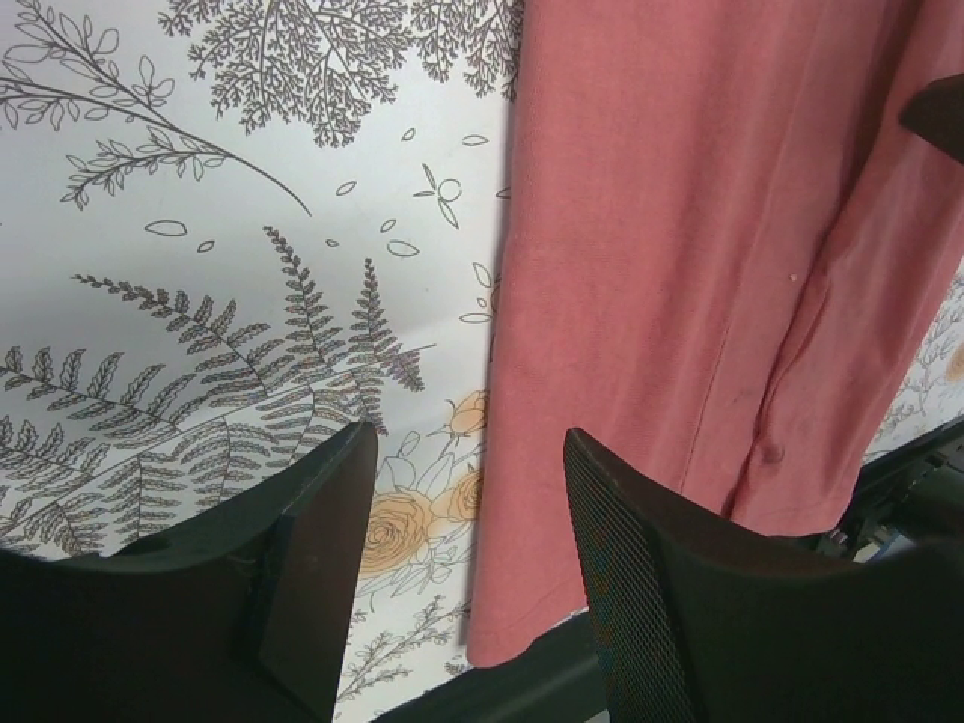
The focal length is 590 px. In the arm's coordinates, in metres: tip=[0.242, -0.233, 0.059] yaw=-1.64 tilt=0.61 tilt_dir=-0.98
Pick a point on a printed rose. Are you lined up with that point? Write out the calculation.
Printed rose: at (457, 503)
Spot straight below the gripper: (396, 361)
Error right in the picture ≈ 0.022 m
Error up in the picture ≈ -0.069 m
Picture right, in the arm's axes = (cos(yaw), sin(yaw)) = (cos(-1.64), sin(-1.64)) = (-0.069, -0.998)
Picture up, in the arm's axes = (-sin(yaw), cos(yaw)) = (0.998, -0.069)
Move = error right * picture right + error up * picture up = 0.022 * (-0.069, -0.998) + (-0.069) * (0.998, -0.069) = (-0.070, -0.017) m
Target = tip + move = (0.242, -0.233) + (-0.070, -0.017) = (0.172, -0.250) m
Distance to move = sqrt((-0.070)^2 + (-0.017)^2) = 0.072 m
Lined up (within 0.02 m)? 0.072 >= 0.02, so no
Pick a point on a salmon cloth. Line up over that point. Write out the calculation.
Salmon cloth: at (734, 247)
Spot straight below the gripper: (396, 361)
Error right in the picture ≈ 0.133 m
Error up in the picture ≈ 0.020 m
Picture right, in the arm's axes = (cos(yaw), sin(yaw)) = (cos(-1.64), sin(-1.64)) = (-0.069, -0.998)
Picture up, in the arm's axes = (-sin(yaw), cos(yaw)) = (0.998, -0.069)
Move = error right * picture right + error up * picture up = 0.133 * (-0.069, -0.998) + 0.020 * (0.998, -0.069) = (0.011, -0.134) m
Target = tip + move = (0.242, -0.233) + (0.011, -0.134) = (0.253, -0.367) m
Distance to move = sqrt(0.011^2 + (-0.134)^2) = 0.134 m
Lined up to begin with (within 0.02 m)? 0.134 >= 0.02, so no
